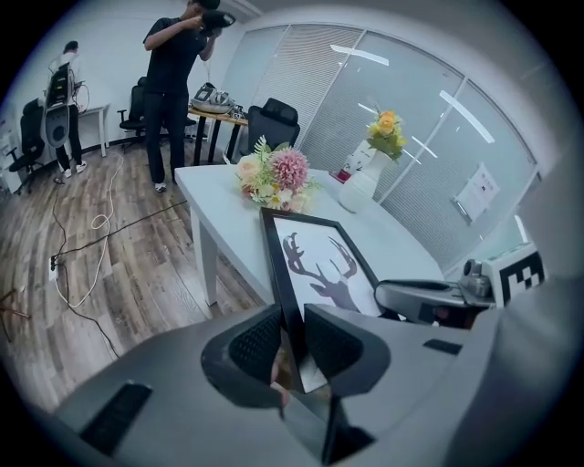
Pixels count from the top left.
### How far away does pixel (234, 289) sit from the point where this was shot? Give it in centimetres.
81.3 cm

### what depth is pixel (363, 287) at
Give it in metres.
0.157 m

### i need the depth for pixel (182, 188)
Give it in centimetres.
19.5 cm

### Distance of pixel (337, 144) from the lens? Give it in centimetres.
120.1 cm

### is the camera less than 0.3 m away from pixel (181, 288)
No

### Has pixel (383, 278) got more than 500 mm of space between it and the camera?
No

